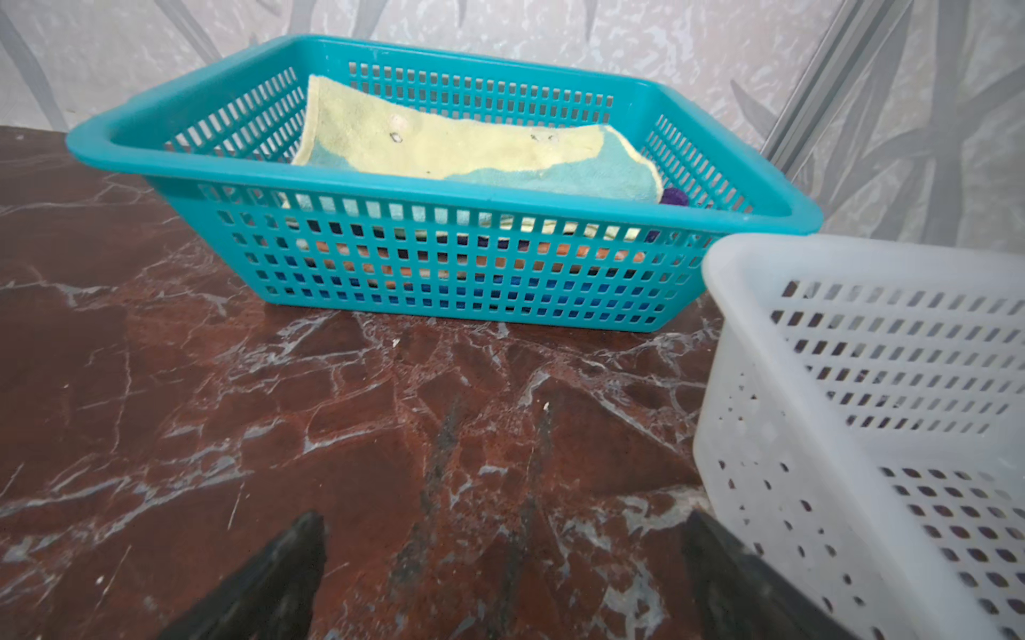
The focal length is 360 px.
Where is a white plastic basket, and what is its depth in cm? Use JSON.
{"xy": [865, 415], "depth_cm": 19.4}
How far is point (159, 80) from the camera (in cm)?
38.3
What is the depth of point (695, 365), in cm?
24.7
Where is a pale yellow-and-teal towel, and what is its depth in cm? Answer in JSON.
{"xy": [471, 150], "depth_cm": 28.5}
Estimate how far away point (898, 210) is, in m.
0.305
